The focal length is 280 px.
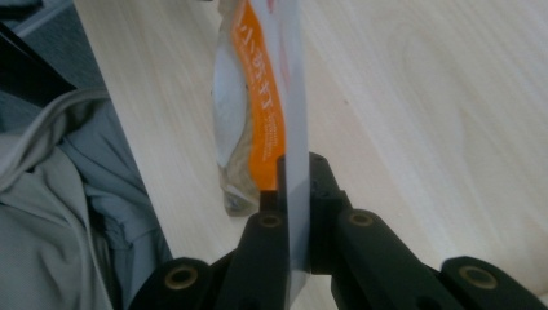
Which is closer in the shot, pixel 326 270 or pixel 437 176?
pixel 326 270

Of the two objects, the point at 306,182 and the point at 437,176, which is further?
the point at 437,176

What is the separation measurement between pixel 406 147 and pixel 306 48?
4.59 inches

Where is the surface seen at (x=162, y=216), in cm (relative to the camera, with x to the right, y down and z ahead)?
(-9.7, 5.4, 24.5)

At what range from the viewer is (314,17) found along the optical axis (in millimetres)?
244

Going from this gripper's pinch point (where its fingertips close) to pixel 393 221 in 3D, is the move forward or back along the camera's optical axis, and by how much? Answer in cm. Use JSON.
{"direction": "forward", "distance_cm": 9.8}

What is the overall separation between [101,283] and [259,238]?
28.0 cm

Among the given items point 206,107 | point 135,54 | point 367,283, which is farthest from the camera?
point 135,54

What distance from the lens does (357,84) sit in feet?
0.75

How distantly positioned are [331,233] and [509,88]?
0.722ft

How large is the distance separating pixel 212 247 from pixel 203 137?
9.4 centimetres

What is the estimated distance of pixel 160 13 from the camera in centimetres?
27.4

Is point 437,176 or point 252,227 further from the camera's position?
point 437,176

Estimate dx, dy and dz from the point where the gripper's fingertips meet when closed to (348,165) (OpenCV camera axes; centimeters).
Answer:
(5.0, 0.2, 11.0)

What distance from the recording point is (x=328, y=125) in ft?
0.75

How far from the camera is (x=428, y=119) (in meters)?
0.22

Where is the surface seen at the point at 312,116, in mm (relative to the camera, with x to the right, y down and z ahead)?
(32, -31, 233)

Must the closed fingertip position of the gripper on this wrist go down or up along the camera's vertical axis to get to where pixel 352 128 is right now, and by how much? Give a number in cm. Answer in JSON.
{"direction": "up", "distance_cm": 2.8}

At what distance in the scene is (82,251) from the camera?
10.79 inches

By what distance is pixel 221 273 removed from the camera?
0.06 metres

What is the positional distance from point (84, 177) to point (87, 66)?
2.774ft

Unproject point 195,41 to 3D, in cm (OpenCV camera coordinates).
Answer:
(-7.3, -10.6, 26.3)

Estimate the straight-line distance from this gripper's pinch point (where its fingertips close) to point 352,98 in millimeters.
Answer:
139

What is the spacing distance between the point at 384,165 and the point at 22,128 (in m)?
0.41

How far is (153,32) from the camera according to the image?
27.2 centimetres

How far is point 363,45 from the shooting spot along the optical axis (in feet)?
0.76

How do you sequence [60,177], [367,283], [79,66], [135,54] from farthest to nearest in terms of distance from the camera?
[79,66]
[60,177]
[135,54]
[367,283]
